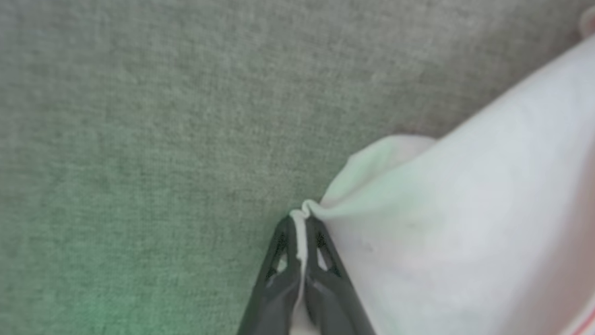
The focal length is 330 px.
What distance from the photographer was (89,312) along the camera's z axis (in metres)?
0.086

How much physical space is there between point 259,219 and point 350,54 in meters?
0.045

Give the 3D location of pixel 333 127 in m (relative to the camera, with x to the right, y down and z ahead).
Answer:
(0.009, -0.010, 0.080)

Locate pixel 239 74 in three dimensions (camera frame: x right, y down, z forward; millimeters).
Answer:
(-13, -21, 75)

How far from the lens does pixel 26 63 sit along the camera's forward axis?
70mm

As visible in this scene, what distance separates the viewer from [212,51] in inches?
2.89

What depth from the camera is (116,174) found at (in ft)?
0.254

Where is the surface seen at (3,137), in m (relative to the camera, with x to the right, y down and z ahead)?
(-0.065, -0.007, 0.073)

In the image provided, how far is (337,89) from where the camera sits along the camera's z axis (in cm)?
7.8

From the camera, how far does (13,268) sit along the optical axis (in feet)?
0.265

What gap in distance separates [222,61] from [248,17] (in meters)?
0.011

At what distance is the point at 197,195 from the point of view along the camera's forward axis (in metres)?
0.081

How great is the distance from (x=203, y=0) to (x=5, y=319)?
95mm

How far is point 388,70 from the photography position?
0.258 ft

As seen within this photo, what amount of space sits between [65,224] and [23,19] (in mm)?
46

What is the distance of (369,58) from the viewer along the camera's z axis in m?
0.077

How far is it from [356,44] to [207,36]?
0.033 metres
